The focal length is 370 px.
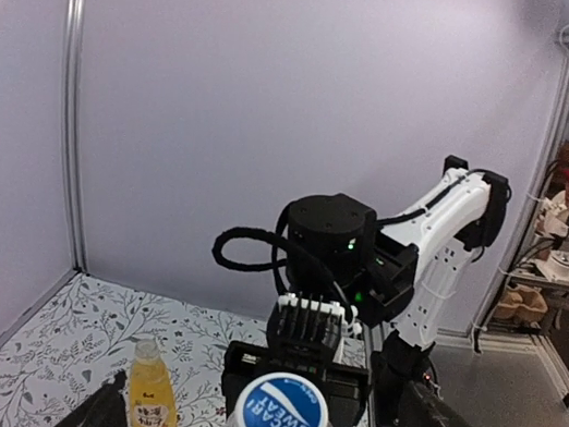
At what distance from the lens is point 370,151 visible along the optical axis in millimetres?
704

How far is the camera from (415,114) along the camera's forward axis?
66.7 cm

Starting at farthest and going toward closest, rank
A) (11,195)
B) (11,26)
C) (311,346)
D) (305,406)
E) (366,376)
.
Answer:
(11,195) → (11,26) → (366,376) → (311,346) → (305,406)

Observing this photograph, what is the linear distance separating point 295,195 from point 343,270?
493mm

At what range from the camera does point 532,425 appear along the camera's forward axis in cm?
57.0

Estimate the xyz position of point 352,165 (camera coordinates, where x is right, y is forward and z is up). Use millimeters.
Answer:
(134, 718, 95)

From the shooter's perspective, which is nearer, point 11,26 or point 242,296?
point 11,26

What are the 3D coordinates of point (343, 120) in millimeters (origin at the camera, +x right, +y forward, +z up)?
(114, 688, 177)

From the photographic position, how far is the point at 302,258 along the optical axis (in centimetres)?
26.1

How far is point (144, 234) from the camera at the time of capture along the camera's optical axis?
0.829 meters

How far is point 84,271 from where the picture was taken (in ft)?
2.904

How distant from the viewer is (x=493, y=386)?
67.8cm

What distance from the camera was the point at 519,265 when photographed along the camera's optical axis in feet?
2.388

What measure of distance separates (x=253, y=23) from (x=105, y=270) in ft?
2.296

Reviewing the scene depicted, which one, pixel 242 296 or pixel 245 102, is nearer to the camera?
pixel 245 102

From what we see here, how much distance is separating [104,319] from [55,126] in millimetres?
436

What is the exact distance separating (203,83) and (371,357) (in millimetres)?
657

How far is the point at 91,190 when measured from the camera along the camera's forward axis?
803 millimetres

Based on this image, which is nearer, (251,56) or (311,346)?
(311,346)

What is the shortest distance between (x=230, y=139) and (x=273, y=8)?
10.74 inches

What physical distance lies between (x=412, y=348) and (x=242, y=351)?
0.432 m

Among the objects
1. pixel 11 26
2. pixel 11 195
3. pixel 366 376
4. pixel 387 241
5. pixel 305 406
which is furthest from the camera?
pixel 11 195

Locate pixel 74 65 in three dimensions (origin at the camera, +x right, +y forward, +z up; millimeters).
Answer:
(-455, 682, 328)
